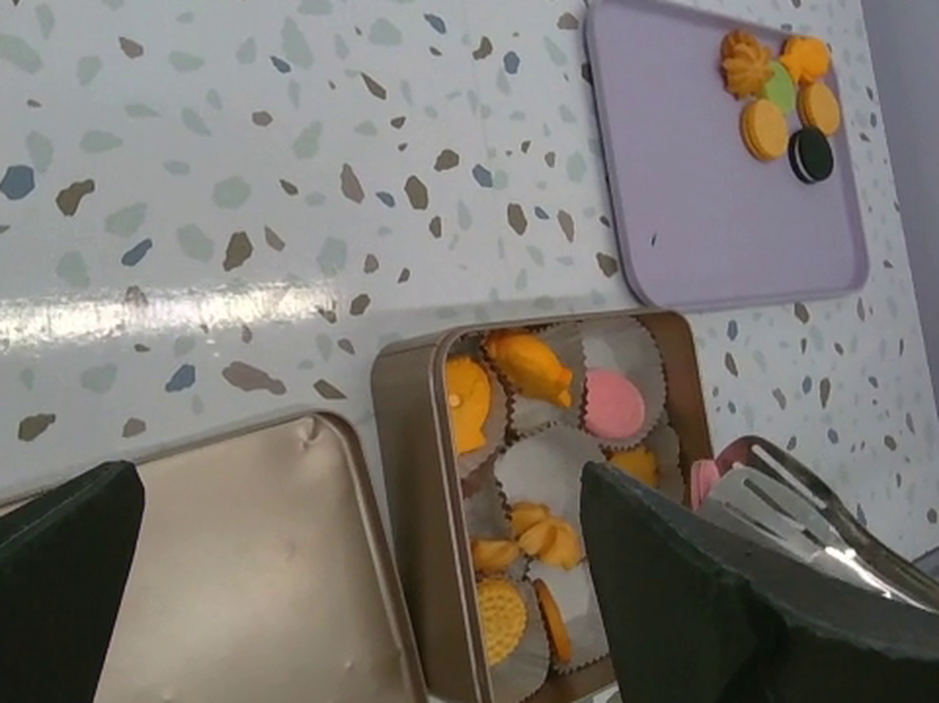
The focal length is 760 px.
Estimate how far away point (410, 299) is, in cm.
40.3
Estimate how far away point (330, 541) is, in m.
0.360
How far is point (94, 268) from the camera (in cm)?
31.8
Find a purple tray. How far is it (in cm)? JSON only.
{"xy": [719, 227], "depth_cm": 55.4}
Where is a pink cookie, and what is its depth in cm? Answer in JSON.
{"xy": [613, 401], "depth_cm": 44.4}
